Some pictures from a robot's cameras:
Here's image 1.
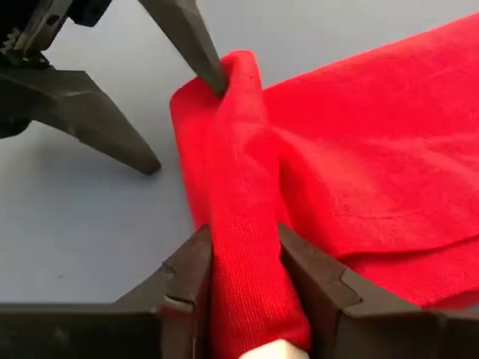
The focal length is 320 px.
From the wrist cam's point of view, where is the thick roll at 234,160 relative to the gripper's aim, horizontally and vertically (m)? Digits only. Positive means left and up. +0.004, +0.026
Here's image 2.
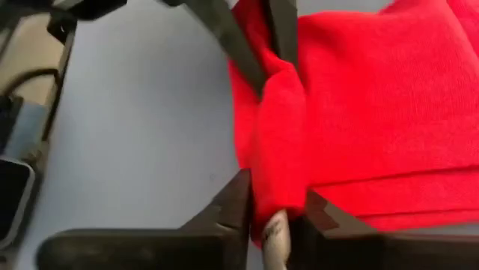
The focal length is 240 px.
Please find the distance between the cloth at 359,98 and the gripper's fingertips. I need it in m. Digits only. 0.058
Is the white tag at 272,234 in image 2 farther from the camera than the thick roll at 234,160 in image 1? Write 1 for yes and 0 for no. 0
